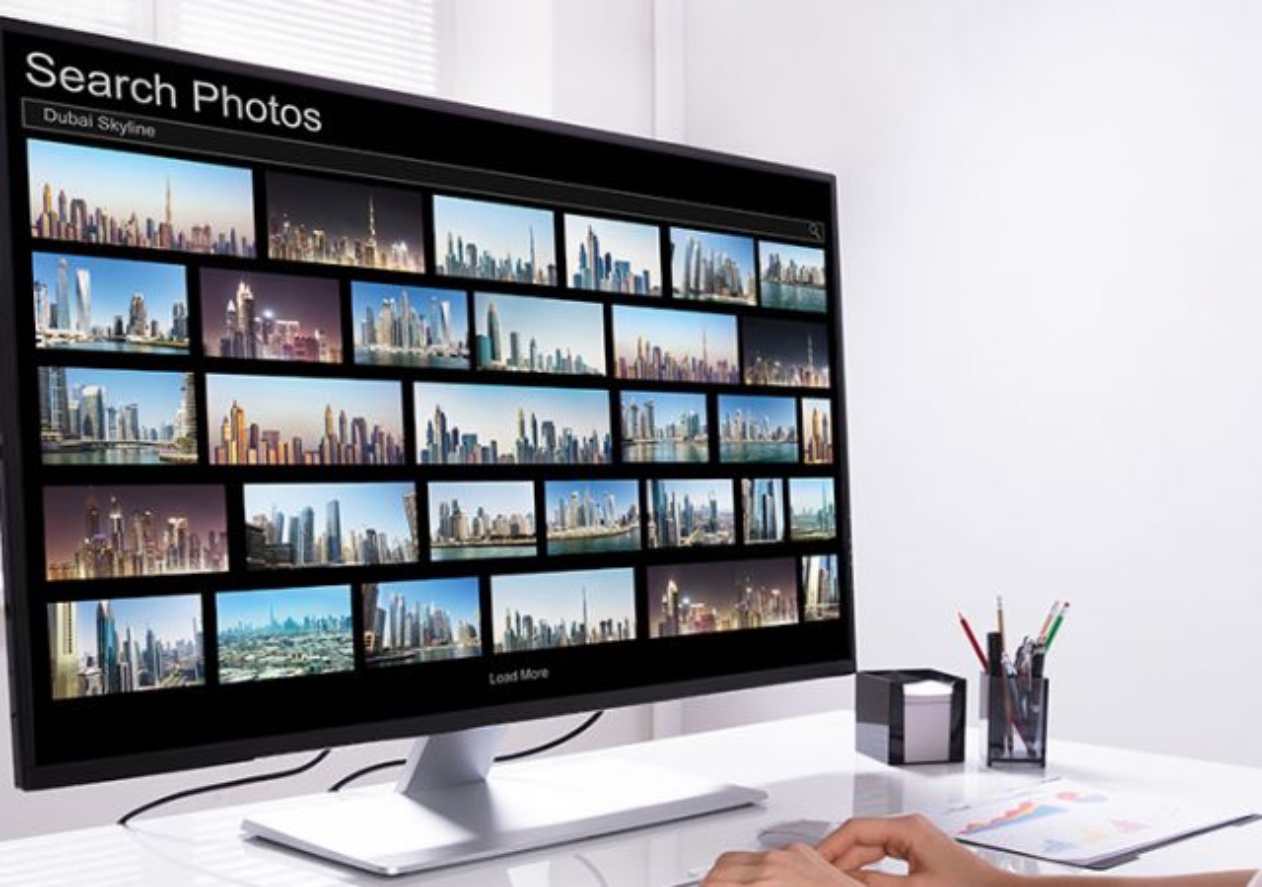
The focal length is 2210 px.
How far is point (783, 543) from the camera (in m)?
2.215
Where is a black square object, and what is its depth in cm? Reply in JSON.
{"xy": [892, 714], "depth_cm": 225.6}
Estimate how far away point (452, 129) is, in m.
1.981
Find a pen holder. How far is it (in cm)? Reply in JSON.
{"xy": [1014, 720], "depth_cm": 225.8}
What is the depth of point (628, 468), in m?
2.078
